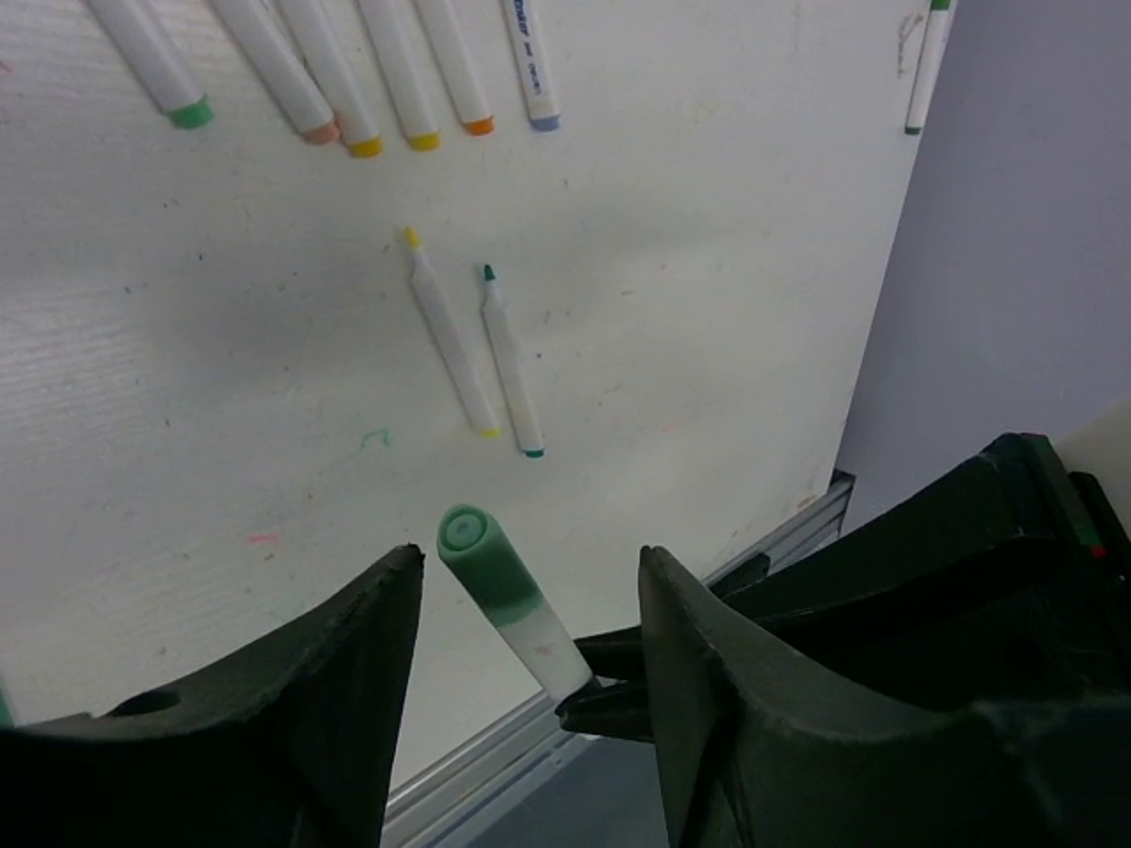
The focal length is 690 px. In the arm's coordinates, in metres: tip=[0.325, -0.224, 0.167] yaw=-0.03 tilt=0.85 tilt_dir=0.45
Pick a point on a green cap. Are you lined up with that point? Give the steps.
Green cap: pixel (472, 546)
Going straight down, the gripper lands at: (239, 351)
Offset right in the image ≈ -0.020 m, after correcting for the viewing angle (in raw pixels, the point is right of the landing spot)
Offset up in the image ≈ 0.012 m, after correcting for the viewing angle (in raw pixels, the point is below the landing spot)
Image right, in the arm's axes = (cos(yaw), sin(yaw)) = (cos(-0.03), sin(-0.03)) = (1.000, -0.030)
Image up, in the arm's axes = (-sin(yaw), cos(yaw)) = (0.030, 1.000)
Move = offset right × image right + offset up × image up = -0.020 × (1.000, -0.030) + 0.012 × (0.030, 1.000) = (-0.020, 0.013) m
New position = tip + move = (0.325, -0.224) + (-0.020, 0.013) = (0.305, -0.211) m
Distance to move = √((-0.020)² + 0.013²) = 0.024 m
Lined up (within 0.02 m)? 0.024 ≥ 0.02, so no
